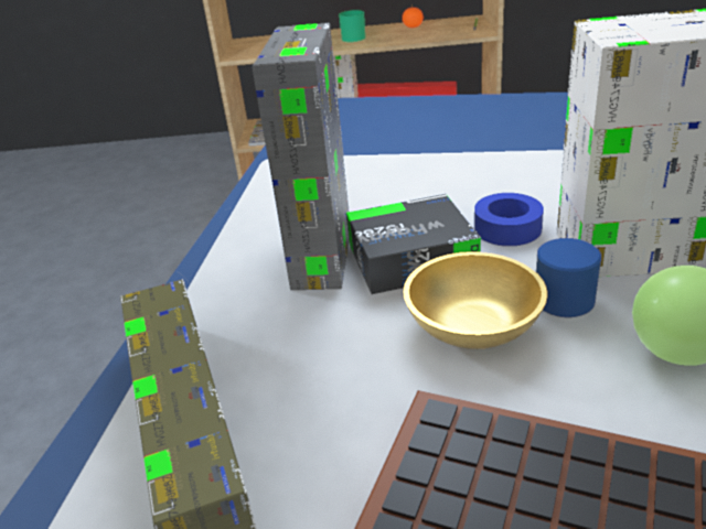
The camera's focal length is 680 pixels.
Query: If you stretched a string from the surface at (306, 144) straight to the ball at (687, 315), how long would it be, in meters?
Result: 0.242 meters
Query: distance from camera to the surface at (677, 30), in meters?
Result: 0.401 meters
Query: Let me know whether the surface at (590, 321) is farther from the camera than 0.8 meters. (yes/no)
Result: no
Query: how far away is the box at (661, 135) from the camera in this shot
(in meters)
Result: 0.416 meters
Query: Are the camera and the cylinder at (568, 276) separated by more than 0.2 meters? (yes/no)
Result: yes
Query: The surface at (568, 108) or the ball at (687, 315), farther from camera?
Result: the surface at (568, 108)
